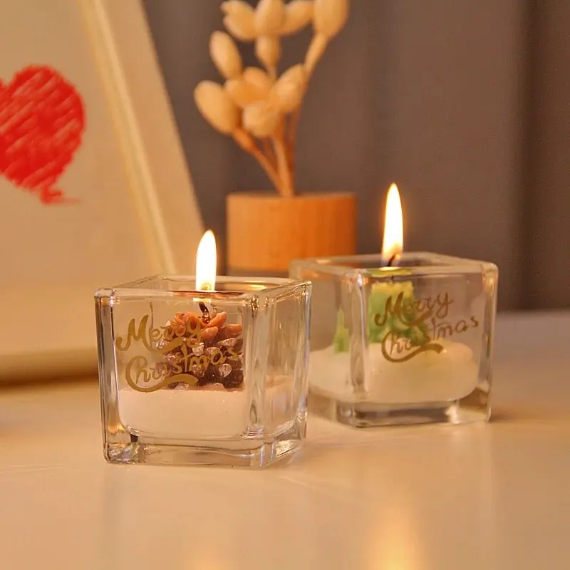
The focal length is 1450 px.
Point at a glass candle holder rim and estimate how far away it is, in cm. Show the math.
Location: (221, 296)
Edge pixels: (95, 291), (308, 285)
Size in the image = sqrt((308 - 95)**2 + (291 - 285)**2) = 213 px
Physical size ~ 6.1 cm
Depth = focal length * physical size / size in the image = 1450 * 6.1 / 213 = 41.5 cm
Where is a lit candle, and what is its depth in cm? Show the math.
Location: (395, 338)
Edge pixels: (392, 184), (395, 402)
Size in the image = sqrt((395 - 392)**2 + (402 - 184)**2) = 218 px
Physical size ~ 6.7 cm
Depth = focal length * physical size / size in the image = 1450 * 6.7 / 218 = 44.6 cm
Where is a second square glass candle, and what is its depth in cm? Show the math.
Location: (400, 333)
Edge pixels: (293, 263), (487, 393)
Size in the image = sqrt((487 - 293)**2 + (393 - 263)**2) = 234 px
Physical size ~ 7.2 cm
Depth = focal length * physical size / size in the image = 1450 * 7.2 / 234 = 44.6 cm
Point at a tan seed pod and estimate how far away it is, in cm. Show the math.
Location: (216, 106)
Edge pixels: (199, 83), (234, 130)
Size in the image = sqrt((234 - 199)**2 + (130 - 83)**2) = 59 px
Physical size ~ 2.3 cm
Depth = focal length * physical size / size in the image = 1450 * 2.3 / 59 = 56.5 cm
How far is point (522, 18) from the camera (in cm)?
68.3
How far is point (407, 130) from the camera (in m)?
0.677
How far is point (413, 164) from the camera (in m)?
0.683
